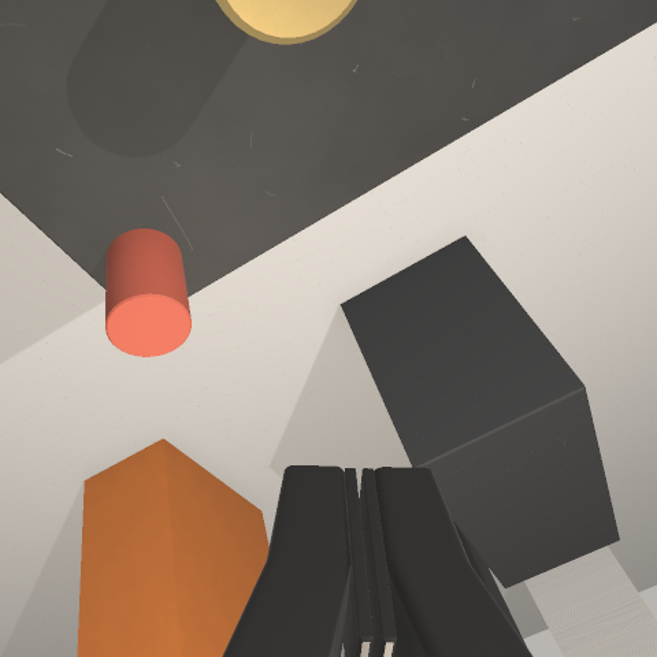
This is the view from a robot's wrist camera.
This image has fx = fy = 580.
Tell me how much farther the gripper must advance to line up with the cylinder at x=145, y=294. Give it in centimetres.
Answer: ~26.1 cm.
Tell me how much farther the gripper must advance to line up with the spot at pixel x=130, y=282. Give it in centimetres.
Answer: ~27.4 cm.
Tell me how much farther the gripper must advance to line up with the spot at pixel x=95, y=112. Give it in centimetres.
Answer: ~31.7 cm.
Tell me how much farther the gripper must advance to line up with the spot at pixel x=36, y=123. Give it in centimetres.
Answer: ~30.9 cm.
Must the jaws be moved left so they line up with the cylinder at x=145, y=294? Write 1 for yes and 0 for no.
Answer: 1
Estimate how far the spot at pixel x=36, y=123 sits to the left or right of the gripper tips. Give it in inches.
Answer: 7.0 in to the left.
